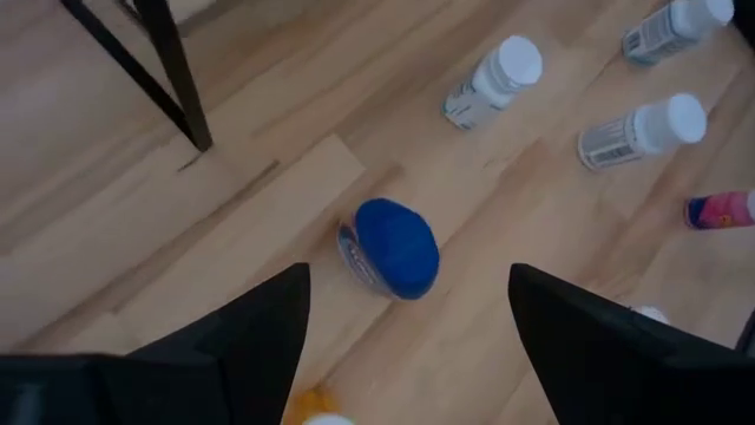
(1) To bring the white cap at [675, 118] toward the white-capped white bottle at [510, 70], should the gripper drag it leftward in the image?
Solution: yes
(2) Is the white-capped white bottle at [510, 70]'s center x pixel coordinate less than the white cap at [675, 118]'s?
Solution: yes
